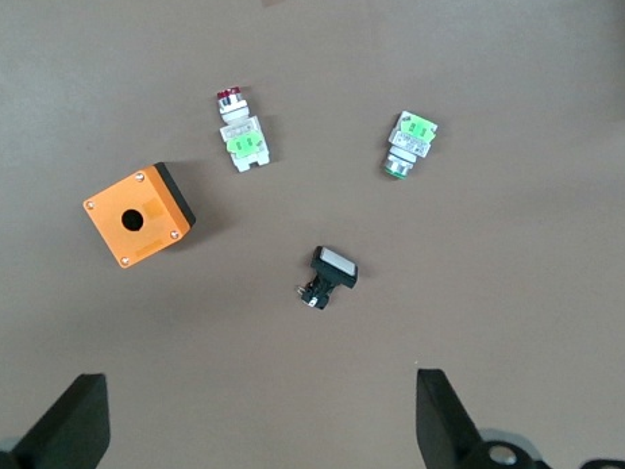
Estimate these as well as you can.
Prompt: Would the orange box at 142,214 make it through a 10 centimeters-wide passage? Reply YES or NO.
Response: YES

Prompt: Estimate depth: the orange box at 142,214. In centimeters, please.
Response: 50.2 centimeters

